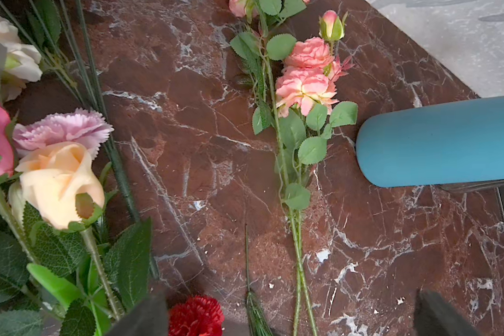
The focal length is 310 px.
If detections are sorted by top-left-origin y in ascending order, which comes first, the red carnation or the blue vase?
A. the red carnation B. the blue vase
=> B.
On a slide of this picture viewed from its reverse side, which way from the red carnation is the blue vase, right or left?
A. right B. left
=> B.
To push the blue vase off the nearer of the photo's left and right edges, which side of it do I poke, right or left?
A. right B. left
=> B.
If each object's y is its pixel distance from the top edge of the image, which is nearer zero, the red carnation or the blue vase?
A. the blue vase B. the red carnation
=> A.
